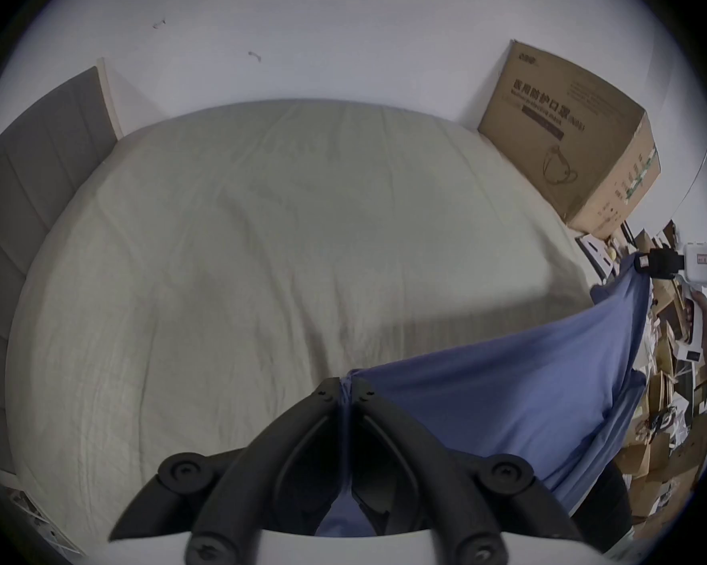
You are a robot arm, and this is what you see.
Operator: How far is point (265, 150) from me, looking through this camera? No need to be exact.
Robot: 364 millimetres
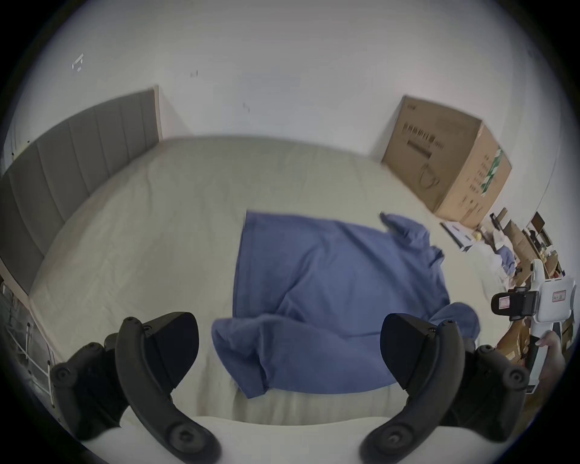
Operator: How far is point (349, 141) from me, looking through this camera? No need to be exact.
Robot: 951 millimetres
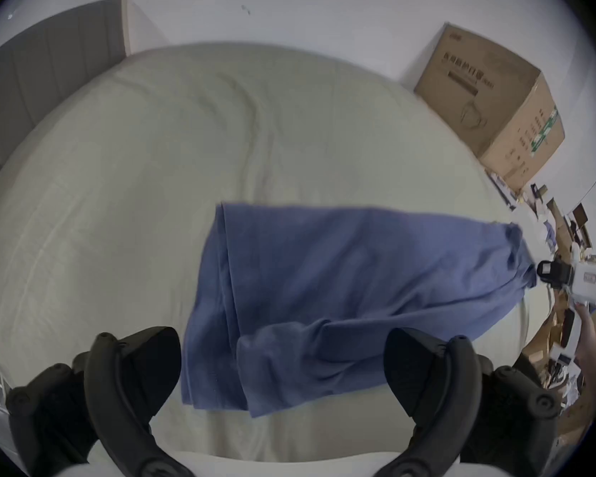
Operator: How far is point (263, 103) from me, looking through this camera? No need to be exact.
Robot: 281 millimetres
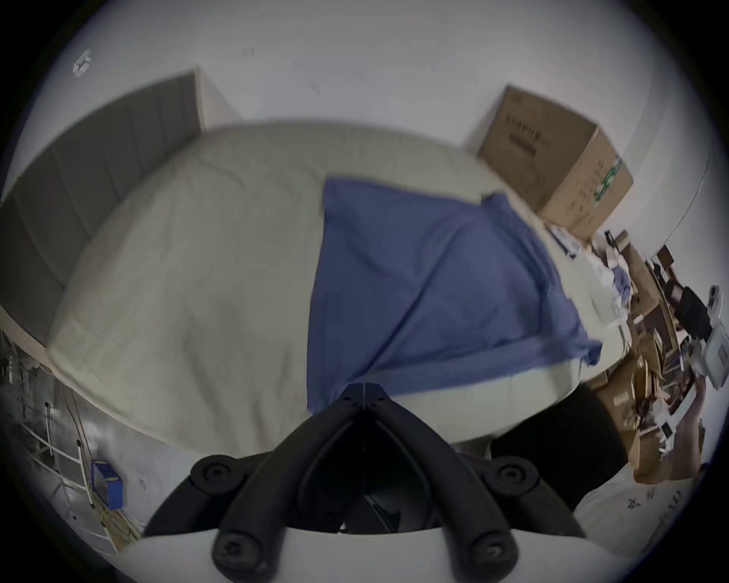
Operator: How far is point (516, 128) from me, looking through this camera? No need to be exact.
Robot: 657 millimetres
